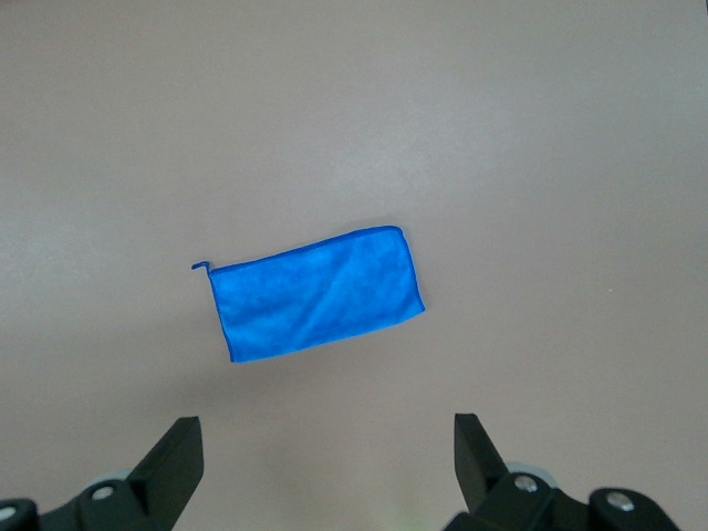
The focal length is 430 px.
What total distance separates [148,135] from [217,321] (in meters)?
0.28

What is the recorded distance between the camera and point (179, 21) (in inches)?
23.23

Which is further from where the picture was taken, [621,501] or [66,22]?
[66,22]

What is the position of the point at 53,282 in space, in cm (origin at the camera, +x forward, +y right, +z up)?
(62.4, -44.6, -2.3)

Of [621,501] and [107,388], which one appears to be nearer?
[621,501]

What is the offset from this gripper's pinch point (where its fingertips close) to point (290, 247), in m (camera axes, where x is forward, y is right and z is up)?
(0.467, -0.087, 0.089)

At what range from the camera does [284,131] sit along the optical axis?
0.61m

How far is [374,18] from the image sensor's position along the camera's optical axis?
59.6cm

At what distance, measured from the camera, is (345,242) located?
628 mm

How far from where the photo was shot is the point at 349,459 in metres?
0.67

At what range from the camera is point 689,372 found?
666mm

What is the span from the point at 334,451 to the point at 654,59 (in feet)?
2.46

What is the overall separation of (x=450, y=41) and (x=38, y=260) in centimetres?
67.4

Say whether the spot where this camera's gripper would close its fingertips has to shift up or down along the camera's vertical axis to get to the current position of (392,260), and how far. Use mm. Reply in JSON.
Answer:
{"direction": "up", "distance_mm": 70}

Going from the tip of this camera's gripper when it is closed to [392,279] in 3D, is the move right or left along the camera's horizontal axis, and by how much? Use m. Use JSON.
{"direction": "right", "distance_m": 0.063}

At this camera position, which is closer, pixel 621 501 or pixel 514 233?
pixel 621 501

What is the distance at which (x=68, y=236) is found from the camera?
0.62m

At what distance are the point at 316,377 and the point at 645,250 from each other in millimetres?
535

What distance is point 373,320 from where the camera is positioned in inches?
25.35

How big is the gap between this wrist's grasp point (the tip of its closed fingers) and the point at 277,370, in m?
0.51

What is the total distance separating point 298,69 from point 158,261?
1.125 ft

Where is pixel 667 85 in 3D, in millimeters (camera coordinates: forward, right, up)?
(615, 451, 263)

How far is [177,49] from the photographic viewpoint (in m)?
0.59

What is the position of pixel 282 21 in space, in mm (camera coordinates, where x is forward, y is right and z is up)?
(594, -104, 344)

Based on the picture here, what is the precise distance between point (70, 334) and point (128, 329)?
8.8 centimetres
